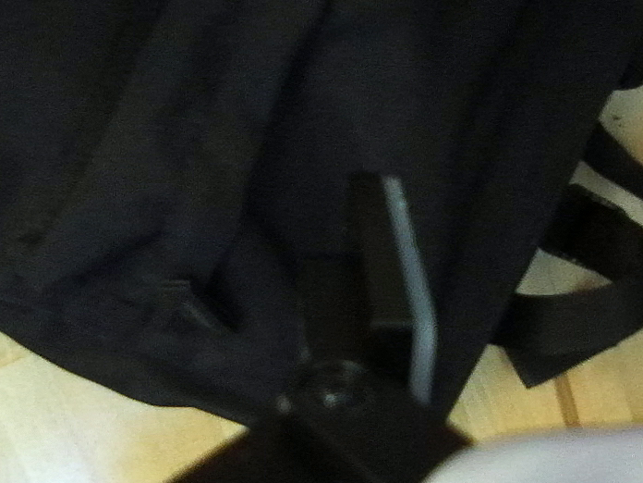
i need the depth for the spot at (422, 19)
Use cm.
35.1 centimetres.
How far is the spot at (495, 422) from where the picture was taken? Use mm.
489 millimetres.
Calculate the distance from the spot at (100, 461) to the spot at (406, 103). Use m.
0.205 metres.
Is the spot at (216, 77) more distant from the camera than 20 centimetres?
Yep.
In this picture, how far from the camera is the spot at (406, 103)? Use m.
0.356 metres.
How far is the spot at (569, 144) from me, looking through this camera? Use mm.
370 millimetres.
